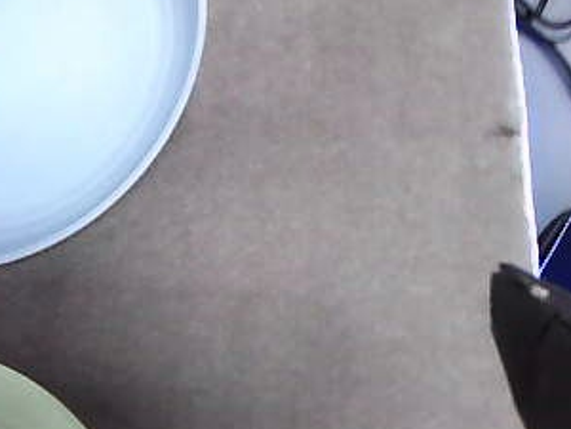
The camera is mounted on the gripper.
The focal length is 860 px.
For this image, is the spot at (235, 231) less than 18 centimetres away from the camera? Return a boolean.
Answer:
False
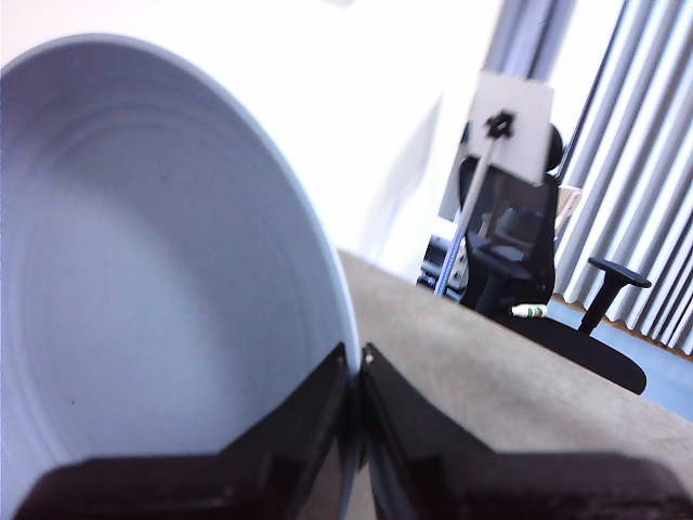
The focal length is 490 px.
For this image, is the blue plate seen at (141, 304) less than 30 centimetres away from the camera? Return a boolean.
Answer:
True
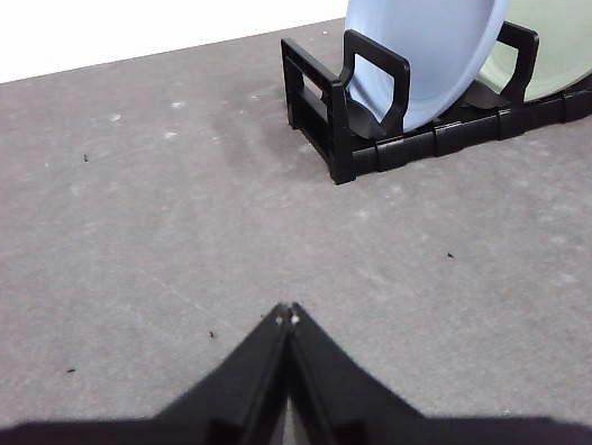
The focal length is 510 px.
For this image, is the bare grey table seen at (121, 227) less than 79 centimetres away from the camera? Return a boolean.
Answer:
True
